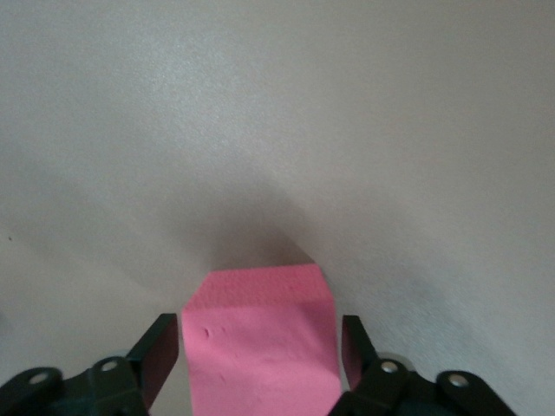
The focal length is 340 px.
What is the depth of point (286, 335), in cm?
13.1
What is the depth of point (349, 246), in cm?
18.7
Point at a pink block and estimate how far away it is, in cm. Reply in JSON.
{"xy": [258, 325], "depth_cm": 13.1}
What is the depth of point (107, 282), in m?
0.188
